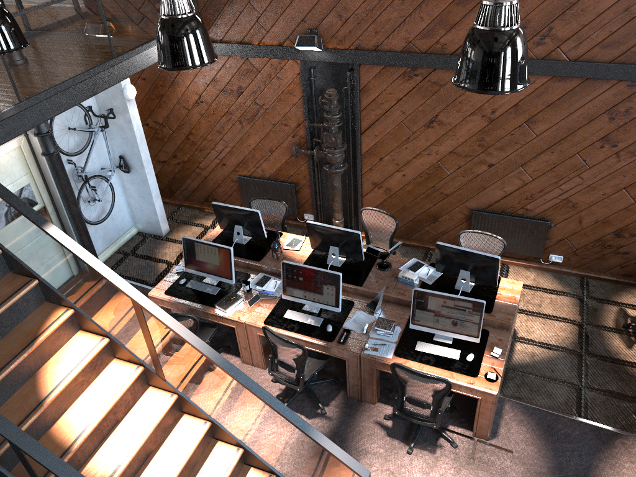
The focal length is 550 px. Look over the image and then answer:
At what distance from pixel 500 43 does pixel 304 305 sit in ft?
12.9

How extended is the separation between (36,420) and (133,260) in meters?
4.97

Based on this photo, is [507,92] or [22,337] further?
[22,337]

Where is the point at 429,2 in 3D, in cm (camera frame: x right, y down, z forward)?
(129, -273, 636)

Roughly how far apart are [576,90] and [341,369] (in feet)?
13.7

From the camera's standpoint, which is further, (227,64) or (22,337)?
(227,64)

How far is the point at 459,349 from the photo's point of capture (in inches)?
221

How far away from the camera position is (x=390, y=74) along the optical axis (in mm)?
7012

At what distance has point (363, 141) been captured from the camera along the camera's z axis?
25.3 feet

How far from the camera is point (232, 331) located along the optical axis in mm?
7093

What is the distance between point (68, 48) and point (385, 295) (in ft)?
14.0

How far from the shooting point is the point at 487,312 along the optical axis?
6.01 m

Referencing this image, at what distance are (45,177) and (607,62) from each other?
7.08 metres

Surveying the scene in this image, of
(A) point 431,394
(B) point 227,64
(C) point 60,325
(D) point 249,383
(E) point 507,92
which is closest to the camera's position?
(E) point 507,92

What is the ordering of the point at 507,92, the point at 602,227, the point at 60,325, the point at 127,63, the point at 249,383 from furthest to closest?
the point at 602,227
the point at 127,63
the point at 60,325
the point at 249,383
the point at 507,92

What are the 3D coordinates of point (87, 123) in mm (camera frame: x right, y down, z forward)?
(-3269, -1632, 7804)

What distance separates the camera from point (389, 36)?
22.1 feet

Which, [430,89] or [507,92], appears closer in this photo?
[507,92]

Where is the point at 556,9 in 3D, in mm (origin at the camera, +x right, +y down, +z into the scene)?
(2557, -2457, 5913)

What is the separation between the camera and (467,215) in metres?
7.73

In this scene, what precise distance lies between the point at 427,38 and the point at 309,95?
5.99 ft

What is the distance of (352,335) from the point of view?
5879 mm

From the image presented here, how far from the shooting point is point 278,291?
6.53 m
